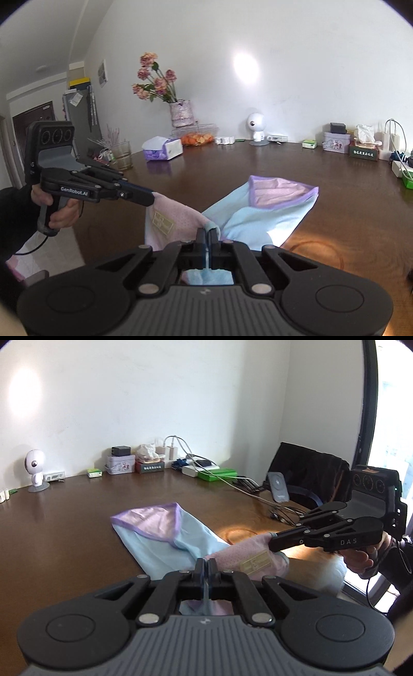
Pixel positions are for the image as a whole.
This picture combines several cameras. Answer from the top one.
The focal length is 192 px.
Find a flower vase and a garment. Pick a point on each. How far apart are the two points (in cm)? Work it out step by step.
Flower vase: pixel (181, 114), depth ≈ 102.6 cm
Garment: pixel (261, 214), depth ≈ 28.6 cm
Gap across the image ≈ 50.4 cm
Depth gap = 102.6 - 28.6 = 74.0 cm
Total distance = √(gap across the image² + depth gap²) = √(50.4² + 74.0²) = 89.5 cm
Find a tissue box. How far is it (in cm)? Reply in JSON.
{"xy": [163, 149], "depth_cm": 71.8}
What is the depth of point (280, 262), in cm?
7.0
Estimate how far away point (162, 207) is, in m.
0.19
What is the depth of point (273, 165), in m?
0.51
